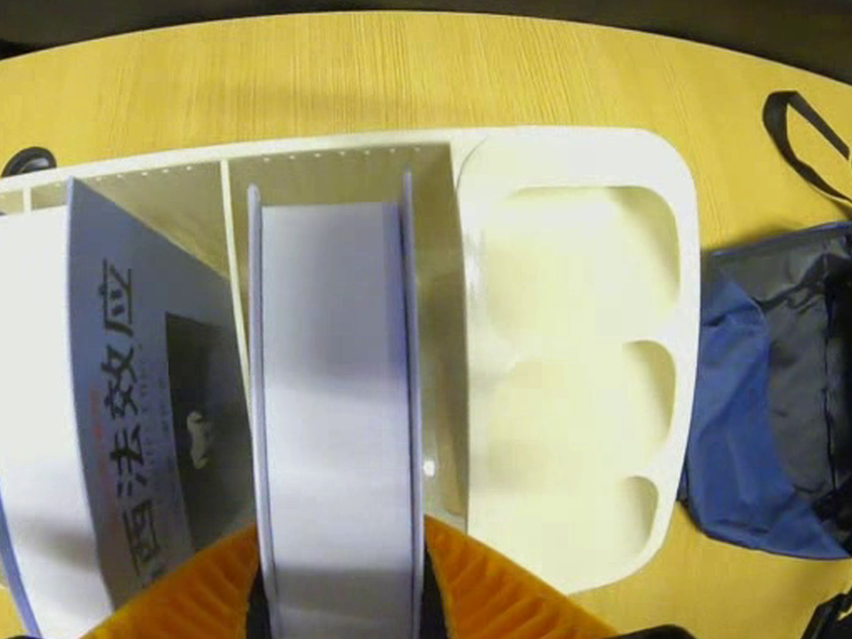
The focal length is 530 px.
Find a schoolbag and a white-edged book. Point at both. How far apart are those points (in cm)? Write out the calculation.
Schoolbag: pixel (756, 429), depth ≈ 31.2 cm
White-edged book: pixel (335, 394), depth ≈ 11.6 cm
Offset in the image plane ≈ 33.0 cm
Depth offset = 31.2 - 11.6 = 19.6 cm
Distance = sqrt(offset in the image plane^2 + depth offset^2) = sqrt(33.0^2 + 19.6^2) = 38.4 cm
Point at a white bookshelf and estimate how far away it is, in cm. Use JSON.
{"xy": [589, 166], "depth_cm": 17.1}
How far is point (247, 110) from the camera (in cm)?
37.4
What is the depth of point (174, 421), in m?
0.17
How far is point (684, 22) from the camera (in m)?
0.36
